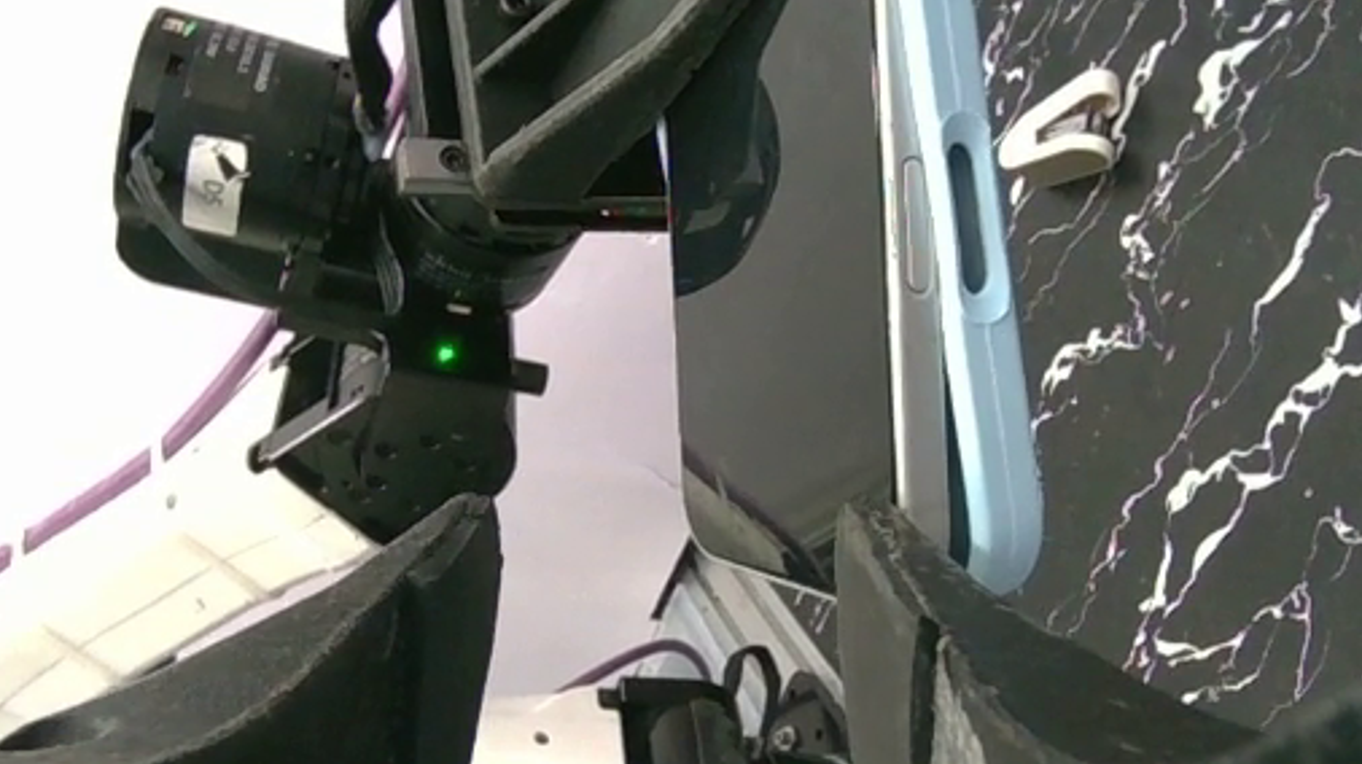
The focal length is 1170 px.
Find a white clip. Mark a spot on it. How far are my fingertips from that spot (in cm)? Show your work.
Where the fingertips would meet: at (661, 524), depth ≈ 14.9 cm
White clip: at (1059, 146), depth ≈ 58.1 cm
Ahead = object depth − fingertip depth = 58.1 − 14.9 = 43.2 cm
Right of the fingertips ≈ 17.5 cm
Down from the fingertips ≈ -13.7 cm
Straight-line distance = √(ahead² + right² + down²) = √(43.2² + 17.5² + (-13.7)²) = 48.6 cm
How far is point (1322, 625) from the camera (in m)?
0.407
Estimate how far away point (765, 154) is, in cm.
17.7
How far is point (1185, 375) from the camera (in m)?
0.496
